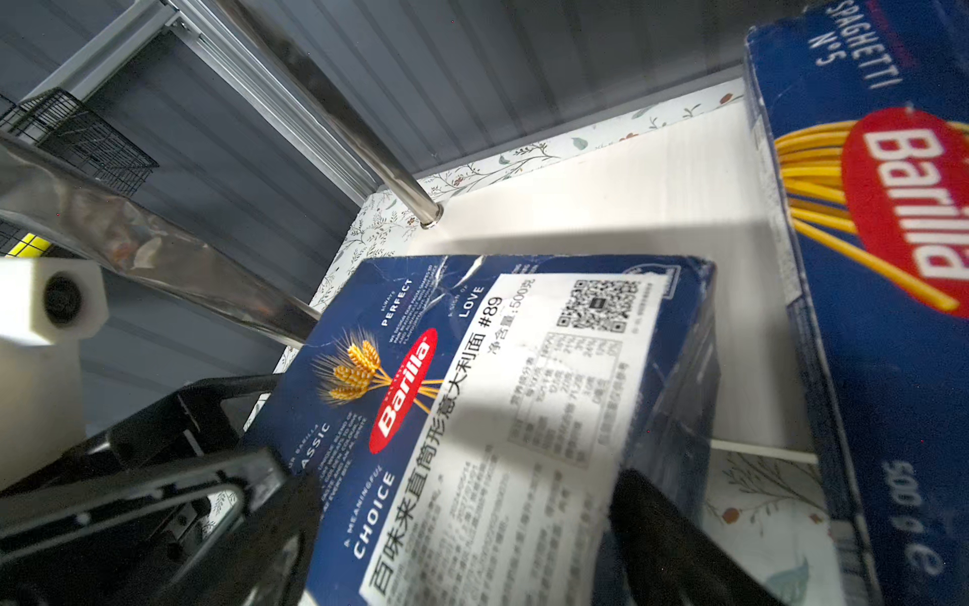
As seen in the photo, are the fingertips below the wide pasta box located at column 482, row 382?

Yes.

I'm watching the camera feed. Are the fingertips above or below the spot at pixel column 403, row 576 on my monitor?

In the frame, the fingertips are above the spot at pixel column 403, row 576.

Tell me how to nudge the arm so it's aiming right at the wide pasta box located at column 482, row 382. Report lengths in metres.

It needs 0.007 m right and 0.009 m up.

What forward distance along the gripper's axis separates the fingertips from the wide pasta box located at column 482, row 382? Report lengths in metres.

About 0.032 m along the axis.

